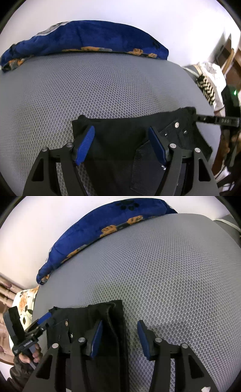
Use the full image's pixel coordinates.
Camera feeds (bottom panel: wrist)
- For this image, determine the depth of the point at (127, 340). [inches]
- 5.4 in.
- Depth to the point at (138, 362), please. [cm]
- 11.6 cm.
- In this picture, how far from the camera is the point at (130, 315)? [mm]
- 151 mm.
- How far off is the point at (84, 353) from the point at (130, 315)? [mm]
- 102 mm.
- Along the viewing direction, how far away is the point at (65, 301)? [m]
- 0.254 m.
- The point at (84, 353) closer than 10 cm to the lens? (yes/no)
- Yes.
